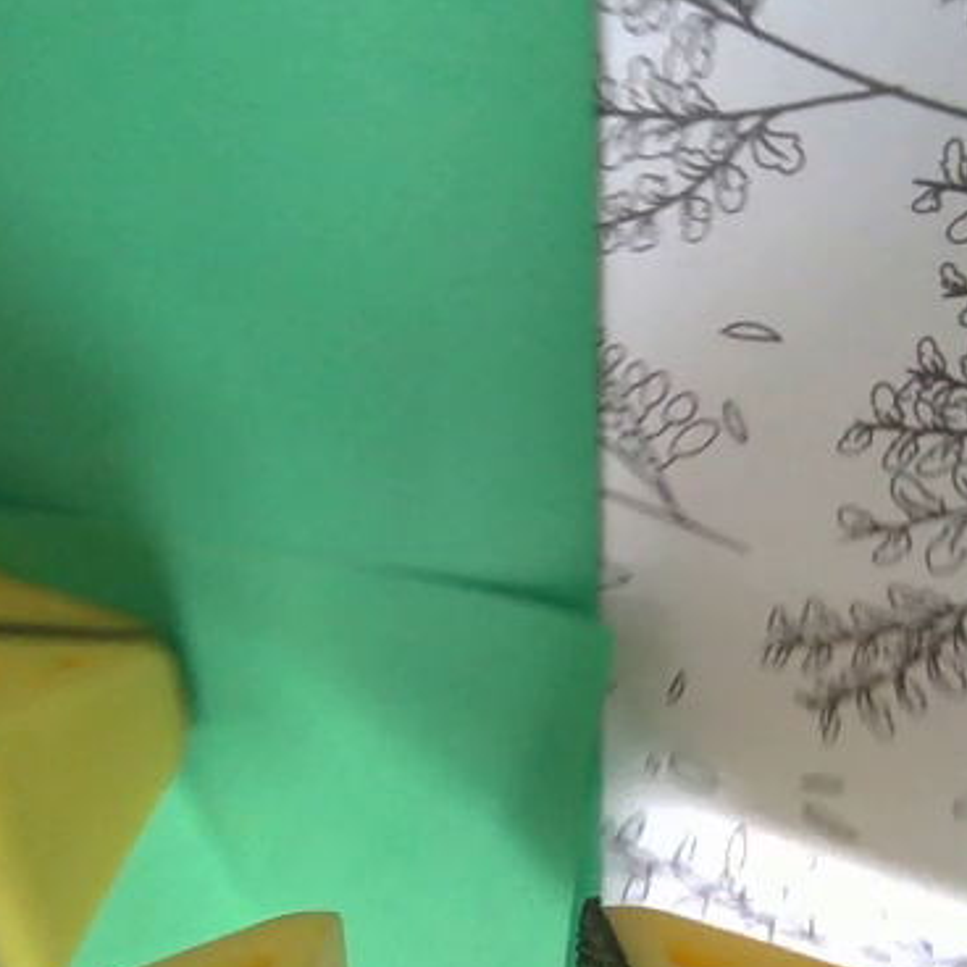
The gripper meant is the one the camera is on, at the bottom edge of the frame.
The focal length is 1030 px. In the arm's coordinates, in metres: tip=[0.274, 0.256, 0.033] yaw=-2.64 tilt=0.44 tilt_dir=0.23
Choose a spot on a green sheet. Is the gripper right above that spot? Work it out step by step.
Green sheet: pixel (229, 206)
Spot straight below the gripper: (552, 824)
Gap right in the picture: about -0.036 m
Gap up in the picture: about 0.065 m
Picture right, in the arm's axes = (cos(yaw), sin(yaw)) = (cos(-2.64), sin(-2.64)) = (-0.877, -0.481)
Picture up, in the arm's axes = (-sin(yaw), cos(yaw)) = (0.481, -0.877)
Move = gap right * picture right + gap up * picture up = -0.036 * (-0.877, -0.481) + 0.065 * (0.481, -0.877) = (0.063, -0.040) m
Goal = tip + move = (0.274, 0.256) + (0.063, -0.040) = (0.337, 0.216) m
Distance to move = sqrt(0.063^2 + (-0.040)^2) = 0.075 m
Lined up (within 0.02 m)? 0.075 >= 0.02, so no
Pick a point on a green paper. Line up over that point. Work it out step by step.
Green paper: pixel (392, 739)
Spot straight below the gripper: (552, 824)
Gap right in the picture: about -0.020 m
Gap up in the picture: about 0.007 m
Picture right, in the arm's axes = (cos(yaw), sin(yaw)) = (cos(-2.64), sin(-2.64)) = (-0.877, -0.481)
Picture up, in the arm's axes = (-sin(yaw), cos(yaw)) = (0.481, -0.877)
Move = gap right * picture right + gap up * picture up = -0.020 * (-0.877, -0.481) + 0.007 * (0.481, -0.877) = (0.021, 0.003) m
Goal = tip + move = (0.274, 0.256) + (0.021, 0.003) = (0.295, 0.259) m
Distance to move = sqrt(0.021^2 + 0.003^2) = 0.021 m
Lined up already (within 0.02 m)? 0.021 >= 0.02, so no
